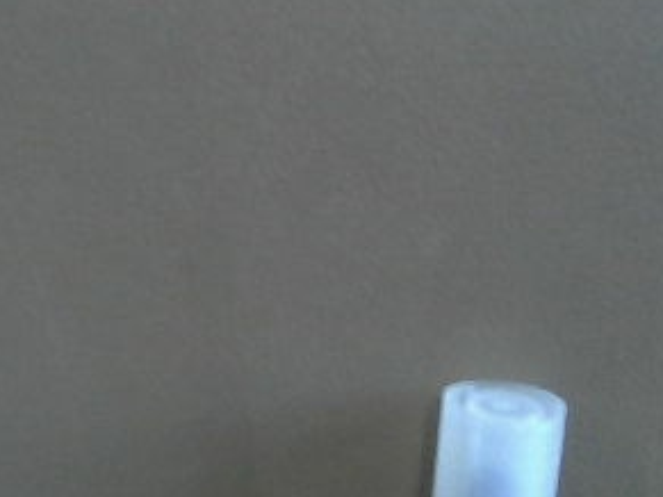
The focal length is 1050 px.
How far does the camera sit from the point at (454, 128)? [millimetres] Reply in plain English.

Maybe 136 millimeters.

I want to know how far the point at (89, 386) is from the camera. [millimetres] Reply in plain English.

144 millimeters from the camera.

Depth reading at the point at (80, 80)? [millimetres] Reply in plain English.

Approximately 135 millimeters.

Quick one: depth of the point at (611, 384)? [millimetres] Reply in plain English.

Depth: 143 millimeters.

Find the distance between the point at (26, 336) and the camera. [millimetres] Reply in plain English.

Looks like 142 millimeters.

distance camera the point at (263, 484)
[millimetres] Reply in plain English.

Maybe 147 millimeters.

